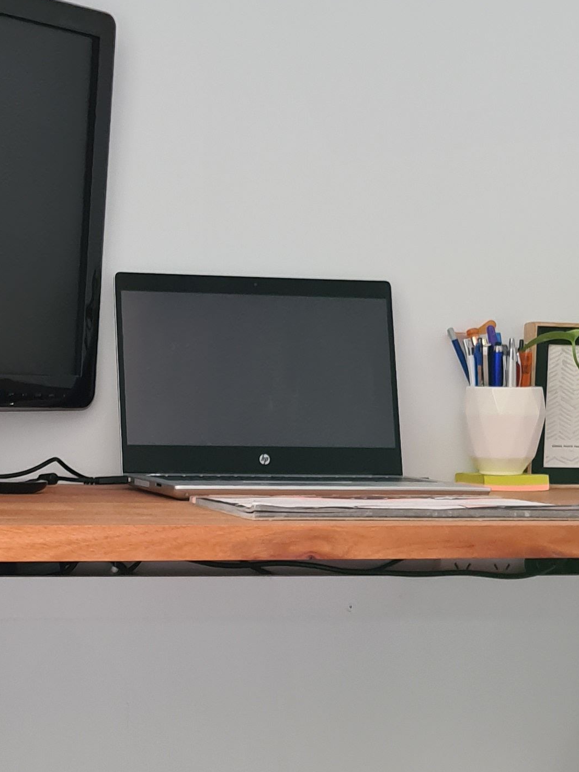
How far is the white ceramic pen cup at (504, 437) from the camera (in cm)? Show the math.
Opposite edges: (505, 386), (506, 475)
Physical size ≈ 9.3 cm
Apparent size = sqrt((506 - 505)^2 + (475 - 386)^2) = 89 px
Focal length ≈ 1660 px
Depth = focal length * physical size / apparent size = 1660 * 9.3 / 89 = 173.5 cm
